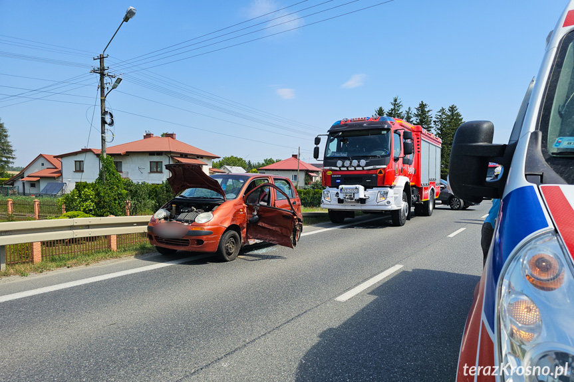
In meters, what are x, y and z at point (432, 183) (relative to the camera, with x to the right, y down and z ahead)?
(6.50, -0.33, 18.16)

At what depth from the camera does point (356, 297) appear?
5020 mm

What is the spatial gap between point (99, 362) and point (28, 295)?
2.47m

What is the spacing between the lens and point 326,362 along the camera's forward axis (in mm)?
3254

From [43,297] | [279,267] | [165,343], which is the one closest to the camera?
[165,343]

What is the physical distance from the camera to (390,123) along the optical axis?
1259cm

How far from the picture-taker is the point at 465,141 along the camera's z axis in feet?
7.60

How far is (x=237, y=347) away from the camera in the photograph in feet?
11.6

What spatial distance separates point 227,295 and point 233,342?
4.90 ft

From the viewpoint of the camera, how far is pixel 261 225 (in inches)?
302

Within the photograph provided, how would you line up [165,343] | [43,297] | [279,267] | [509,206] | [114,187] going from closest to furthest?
[509,206] < [165,343] < [43,297] < [279,267] < [114,187]

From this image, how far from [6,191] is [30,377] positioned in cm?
5932

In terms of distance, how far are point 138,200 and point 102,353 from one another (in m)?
16.8

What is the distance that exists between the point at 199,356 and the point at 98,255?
495cm

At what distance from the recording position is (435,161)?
18938mm

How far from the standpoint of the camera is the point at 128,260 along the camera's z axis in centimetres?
732

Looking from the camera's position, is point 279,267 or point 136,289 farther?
point 279,267

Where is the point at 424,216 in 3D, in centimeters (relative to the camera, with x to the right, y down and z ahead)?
(578, 109, 1706)

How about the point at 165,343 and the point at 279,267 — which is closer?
the point at 165,343

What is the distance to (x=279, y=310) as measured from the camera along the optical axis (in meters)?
4.53

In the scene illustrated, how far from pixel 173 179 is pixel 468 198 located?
6.54m

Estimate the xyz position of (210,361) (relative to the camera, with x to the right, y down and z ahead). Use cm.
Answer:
(-62, 137, 327)

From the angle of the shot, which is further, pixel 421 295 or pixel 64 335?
pixel 421 295
